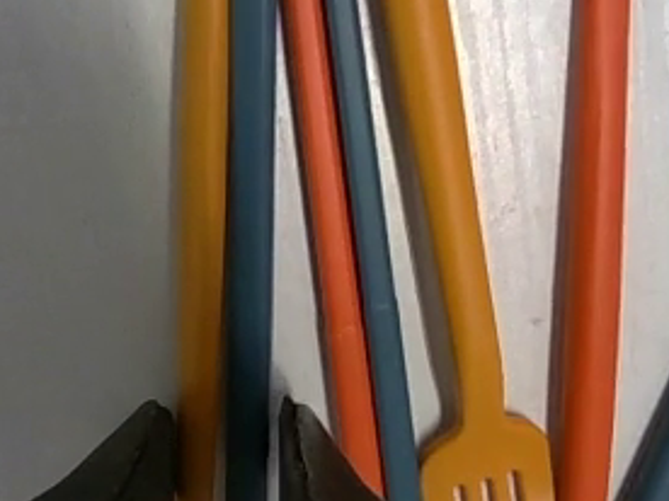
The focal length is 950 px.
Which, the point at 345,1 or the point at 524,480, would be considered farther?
the point at 524,480

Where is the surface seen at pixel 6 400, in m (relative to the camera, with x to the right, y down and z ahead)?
(-0.050, 0.023, 0.141)

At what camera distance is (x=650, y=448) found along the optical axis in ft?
0.54

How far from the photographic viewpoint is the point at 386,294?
0.14 m

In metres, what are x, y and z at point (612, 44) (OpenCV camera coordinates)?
(0.039, -0.029, 0.141)

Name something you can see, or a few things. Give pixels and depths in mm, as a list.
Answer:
- dark blue-grey stick (253,85): 133 mm

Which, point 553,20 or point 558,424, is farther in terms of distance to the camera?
point 558,424

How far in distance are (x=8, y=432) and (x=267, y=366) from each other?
4.2 cm

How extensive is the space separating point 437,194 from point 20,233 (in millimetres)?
60

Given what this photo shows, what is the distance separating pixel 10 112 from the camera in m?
0.13

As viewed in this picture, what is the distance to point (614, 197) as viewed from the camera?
147mm

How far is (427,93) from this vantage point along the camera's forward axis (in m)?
0.14

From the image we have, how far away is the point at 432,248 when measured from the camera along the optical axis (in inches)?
5.73

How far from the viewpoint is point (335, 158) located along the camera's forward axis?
0.455 feet

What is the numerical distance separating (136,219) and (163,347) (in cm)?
2.1

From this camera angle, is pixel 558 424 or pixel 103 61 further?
pixel 558 424

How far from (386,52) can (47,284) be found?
59mm

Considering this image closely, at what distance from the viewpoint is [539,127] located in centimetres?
14.4
